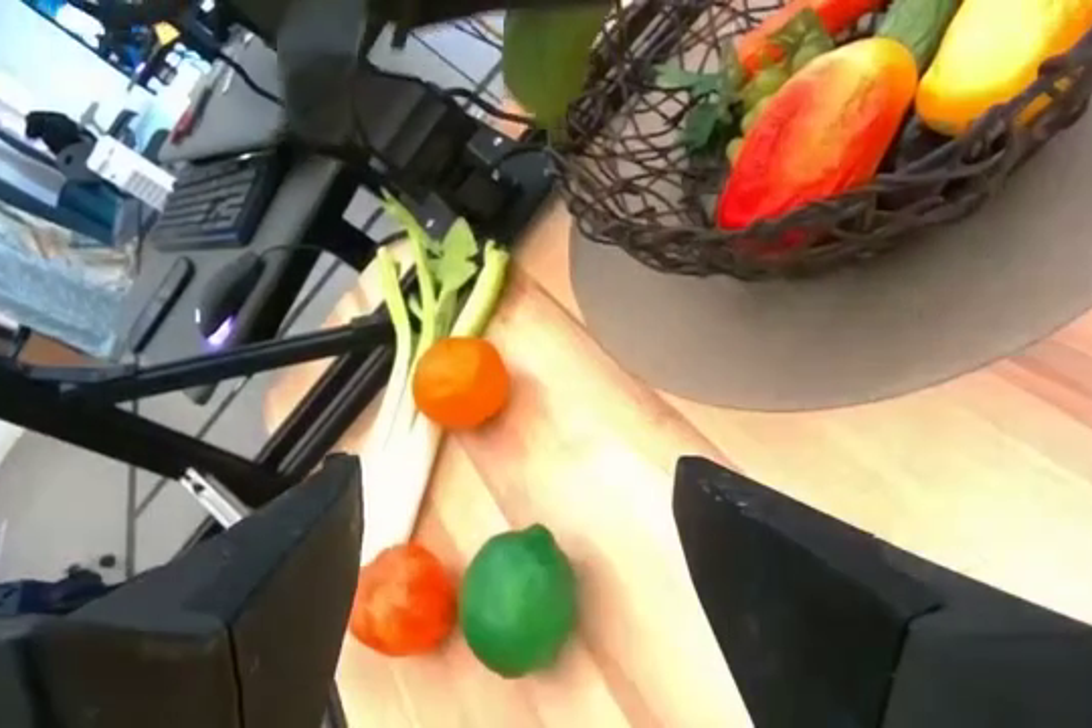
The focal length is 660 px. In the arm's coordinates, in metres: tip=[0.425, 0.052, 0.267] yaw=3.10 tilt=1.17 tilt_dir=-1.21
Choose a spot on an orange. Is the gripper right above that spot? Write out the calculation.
Orange: at (460, 375)
Going straight down, the gripper lands at: (945, 709)
Offset right in the image ≈ -0.212 m
Offset up in the image ≈ 0.242 m
Image right, in the arm's axes = (cos(yaw), sin(yaw)) = (cos(3.10), sin(3.10)) = (-0.999, 0.042)
Image up, in the arm's axes = (-sin(yaw), cos(yaw)) = (-0.042, -0.999)
Move = offset right · image right + offset up · image up = -0.212 · (-0.999, 0.042) + 0.242 · (-0.042, -0.999) = (0.202, -0.251) m
Target = tip + move = (0.425, 0.052) + (0.202, -0.251) = (0.627, -0.199) m
Length of the move = √(0.202² + (-0.251)²) = 0.322 m
Lined up (within 0.02 m)? 0.322 ≥ 0.02, so no
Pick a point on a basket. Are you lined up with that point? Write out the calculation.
Basket: at (640, 189)
Going straight down, the gripper lands at: (945, 709)
Offset right in the image ≈ -0.058 m
Offset up in the image ≈ 0.359 m
Image right, in the arm's axes = (cos(yaw), sin(yaw)) = (cos(3.10), sin(3.10)) = (-0.999, 0.042)
Image up, in the arm's axes = (-sin(yaw), cos(yaw)) = (-0.042, -0.999)
Move = offset right · image right + offset up · image up = -0.058 · (-0.999, 0.042) + 0.359 · (-0.042, -0.999) = (0.043, -0.361) m
Target = tip + move = (0.425, 0.052) + (0.043, -0.361) = (0.468, -0.309) m
Length of the move = √(0.043² + (-0.361)²) = 0.364 m
Lined up (within 0.02 m)? 0.364 ≥ 0.02, so no
